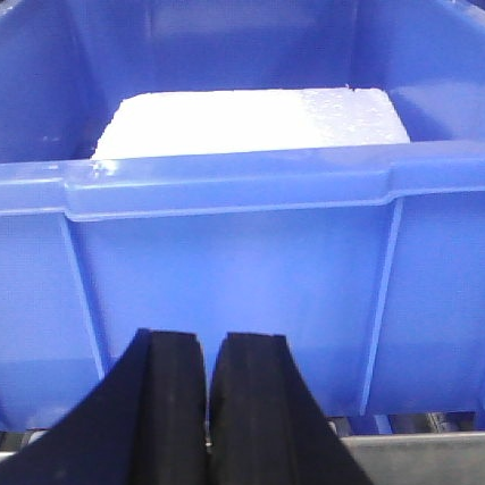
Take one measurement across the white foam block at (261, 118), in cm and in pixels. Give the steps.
Real span: about 25.0 cm
Endpoints: (106, 127), (396, 112)
Span in the image = sqrt((396 - 106)^2 + (127 - 112)^2) = 290 px
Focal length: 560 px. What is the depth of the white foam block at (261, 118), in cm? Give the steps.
Distance from the camera = focal length * real span / span in the image = 560 * 25.0 / 290 = 48.3 cm
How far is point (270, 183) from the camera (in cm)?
20.9
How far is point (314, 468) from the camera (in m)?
0.078
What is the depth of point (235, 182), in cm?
20.9
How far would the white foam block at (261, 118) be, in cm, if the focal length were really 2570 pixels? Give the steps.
Distance from the camera = focal length * real span / span in the image = 2570 * 25.0 / 290 = 221.6 cm
